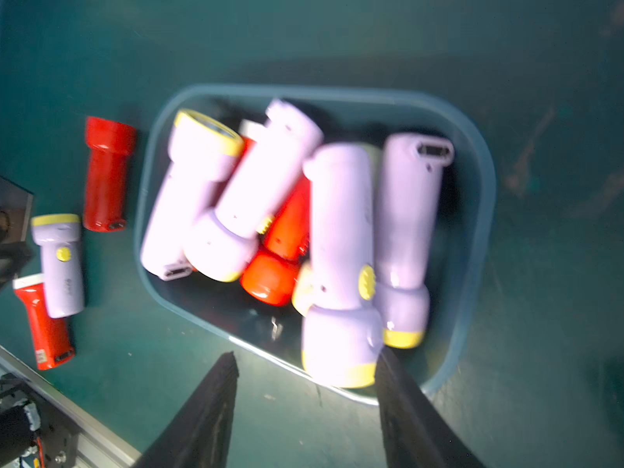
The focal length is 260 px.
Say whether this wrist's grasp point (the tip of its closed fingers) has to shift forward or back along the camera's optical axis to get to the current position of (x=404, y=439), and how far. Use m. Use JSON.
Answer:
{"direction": "back", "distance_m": 0.018}

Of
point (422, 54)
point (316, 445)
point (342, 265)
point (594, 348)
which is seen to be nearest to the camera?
point (342, 265)

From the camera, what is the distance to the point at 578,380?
176 mm

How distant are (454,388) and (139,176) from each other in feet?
1.21

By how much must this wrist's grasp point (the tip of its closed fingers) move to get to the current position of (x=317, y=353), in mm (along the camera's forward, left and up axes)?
(45, -3, -10)

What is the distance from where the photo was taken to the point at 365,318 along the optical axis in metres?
0.14

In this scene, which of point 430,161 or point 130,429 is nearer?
point 430,161

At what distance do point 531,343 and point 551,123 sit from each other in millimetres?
134

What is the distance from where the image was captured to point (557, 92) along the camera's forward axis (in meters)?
0.18

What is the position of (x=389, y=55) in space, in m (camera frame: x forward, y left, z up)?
(0.209, -0.061, 0.133)

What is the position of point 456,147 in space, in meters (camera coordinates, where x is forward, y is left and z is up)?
(0.151, -0.081, 0.046)

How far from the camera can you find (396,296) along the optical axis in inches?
6.28

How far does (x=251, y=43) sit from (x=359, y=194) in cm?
20.5

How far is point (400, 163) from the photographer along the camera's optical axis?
15.6cm

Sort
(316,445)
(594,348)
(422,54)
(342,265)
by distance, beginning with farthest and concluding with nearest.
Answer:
(316,445), (422,54), (594,348), (342,265)

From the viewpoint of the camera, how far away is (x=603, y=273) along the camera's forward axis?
17.1 centimetres

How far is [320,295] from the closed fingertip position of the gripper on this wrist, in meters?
0.05

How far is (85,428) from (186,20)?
0.49 metres

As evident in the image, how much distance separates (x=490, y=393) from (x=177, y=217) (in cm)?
25.0

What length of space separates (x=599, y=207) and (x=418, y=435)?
0.634ft

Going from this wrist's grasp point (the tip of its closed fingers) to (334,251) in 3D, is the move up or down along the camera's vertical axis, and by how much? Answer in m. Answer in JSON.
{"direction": "up", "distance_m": 0.040}

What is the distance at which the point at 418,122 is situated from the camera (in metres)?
0.16

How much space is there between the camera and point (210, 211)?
18.0 cm

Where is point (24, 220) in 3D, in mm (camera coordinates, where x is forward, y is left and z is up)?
(387, 456, 20)

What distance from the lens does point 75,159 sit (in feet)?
1.13

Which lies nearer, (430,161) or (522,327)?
(430,161)

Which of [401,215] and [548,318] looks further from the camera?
[548,318]
